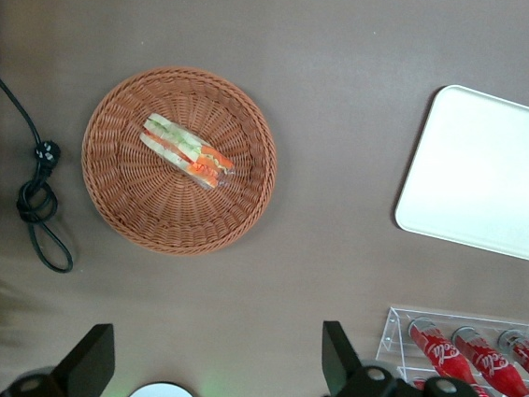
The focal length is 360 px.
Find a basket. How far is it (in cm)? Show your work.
Position in the image: (126, 217)
Endpoints: (81, 161), (276, 161)
Apparent size = 276 - 81 = 195 px
Real size ≈ 29.6 cm
Distance from the camera = focal length * real size / apparent size = 360 * 29.6 / 195 = 54.6 cm
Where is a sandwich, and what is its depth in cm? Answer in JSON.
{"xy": [187, 150], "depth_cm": 48.8}
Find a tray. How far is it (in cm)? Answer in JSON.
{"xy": [491, 176], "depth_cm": 65.6}
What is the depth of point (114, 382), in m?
0.683
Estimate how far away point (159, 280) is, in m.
0.647
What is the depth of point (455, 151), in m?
0.642
